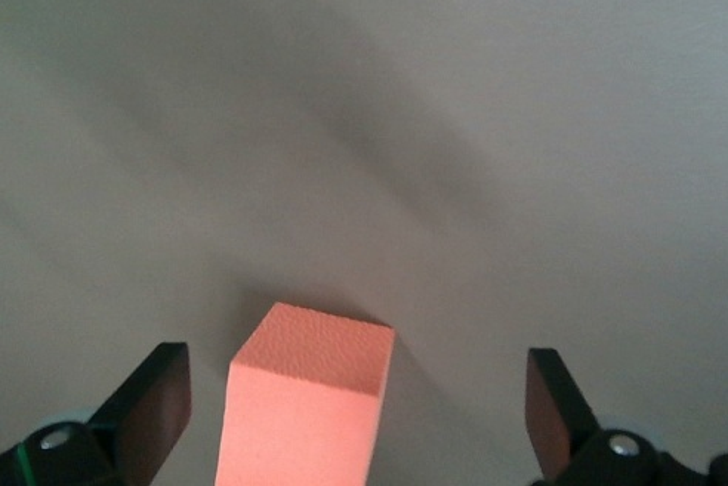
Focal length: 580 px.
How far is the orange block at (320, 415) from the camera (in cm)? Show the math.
True span ≈ 5.8 cm
Edge pixels: (227, 398), (375, 426)
Apparent span = √((375 − 227)² + (426 − 398)²) = 151 px
Depth = focal length × true span ÷ apparent span = 580 × 5.8 ÷ 151 = 22.3 cm
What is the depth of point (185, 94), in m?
0.260
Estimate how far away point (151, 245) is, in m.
0.288
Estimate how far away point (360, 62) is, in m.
0.236
